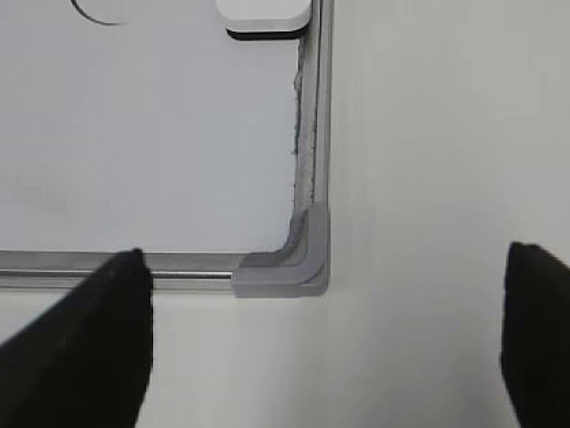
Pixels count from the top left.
[INFO] camera depth of the white table at (533, 96): 39 cm
[INFO] measured distance the white table at (533, 96) to point (409, 148): 9 cm
[INFO] point (409, 148) distance to camera: 38 cm
[INFO] point (276, 170) depth estimate: 38 cm
